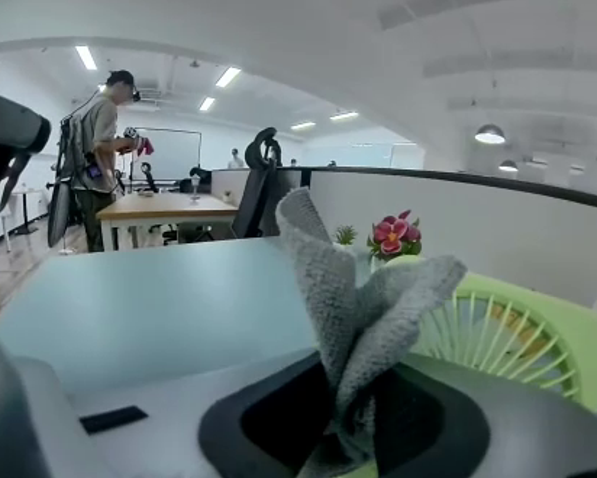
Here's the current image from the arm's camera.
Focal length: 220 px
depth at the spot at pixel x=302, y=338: 26.2 centimeters.
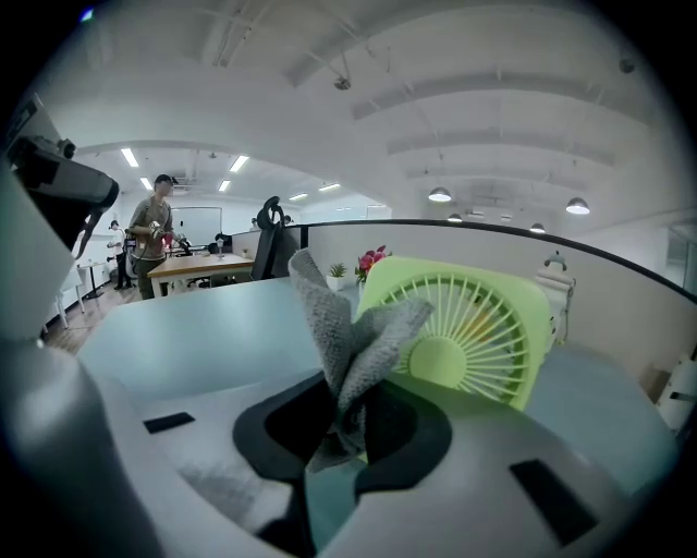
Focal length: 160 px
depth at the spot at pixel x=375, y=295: 12.1 centimeters.
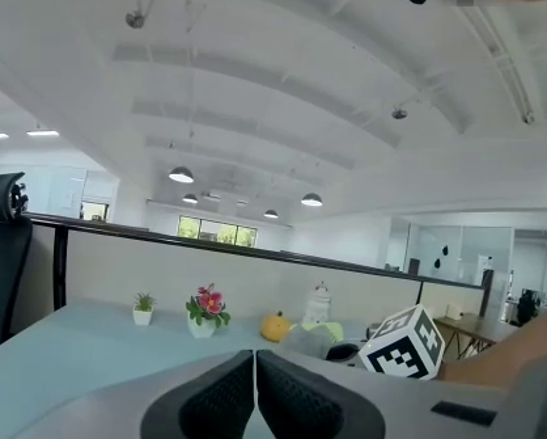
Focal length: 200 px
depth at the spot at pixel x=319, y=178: 579.5 centimeters.
